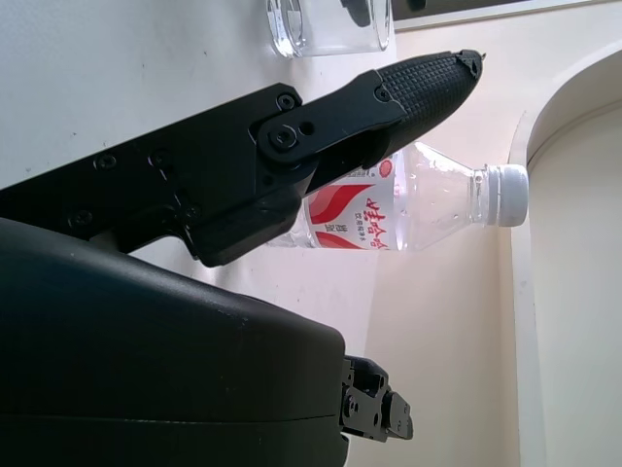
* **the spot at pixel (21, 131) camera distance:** 5.3 inches.
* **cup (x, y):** (330, 23)
